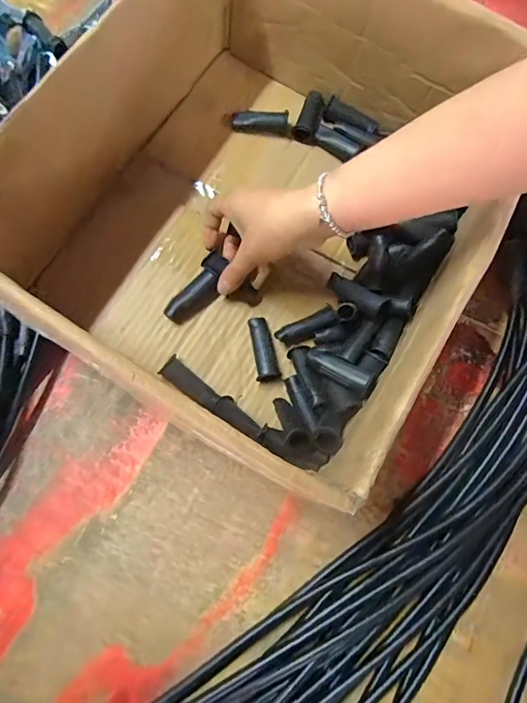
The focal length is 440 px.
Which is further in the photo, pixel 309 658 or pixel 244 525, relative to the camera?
pixel 244 525

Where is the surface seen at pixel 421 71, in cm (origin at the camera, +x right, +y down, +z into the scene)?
(15.2, -26.9, 42.4)

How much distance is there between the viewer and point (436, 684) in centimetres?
38.0

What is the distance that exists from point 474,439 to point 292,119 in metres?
0.389

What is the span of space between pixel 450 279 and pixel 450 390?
0.484 ft

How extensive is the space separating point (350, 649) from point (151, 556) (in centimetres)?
18.7

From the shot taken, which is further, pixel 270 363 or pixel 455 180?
pixel 270 363

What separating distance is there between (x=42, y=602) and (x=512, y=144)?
49.6 centimetres

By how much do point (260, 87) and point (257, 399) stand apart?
0.370 m

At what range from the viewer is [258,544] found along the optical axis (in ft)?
1.335

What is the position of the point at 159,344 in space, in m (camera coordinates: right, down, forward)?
(-0.100, -0.007, 0.422)

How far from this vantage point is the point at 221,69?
512 millimetres

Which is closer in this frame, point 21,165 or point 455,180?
point 455,180

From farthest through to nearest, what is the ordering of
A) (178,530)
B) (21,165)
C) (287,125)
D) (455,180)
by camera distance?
(287,125) > (178,530) > (21,165) > (455,180)

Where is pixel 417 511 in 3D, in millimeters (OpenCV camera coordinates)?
(138, 144, 398)

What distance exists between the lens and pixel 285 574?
15.75 inches

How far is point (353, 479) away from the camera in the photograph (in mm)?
281

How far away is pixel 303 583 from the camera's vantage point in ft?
1.297

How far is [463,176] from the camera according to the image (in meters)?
0.268

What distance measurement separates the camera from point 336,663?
358 mm

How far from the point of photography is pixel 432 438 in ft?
1.437

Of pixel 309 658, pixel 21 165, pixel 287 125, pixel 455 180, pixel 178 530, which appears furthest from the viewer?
pixel 287 125

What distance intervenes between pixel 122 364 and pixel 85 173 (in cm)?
23.1
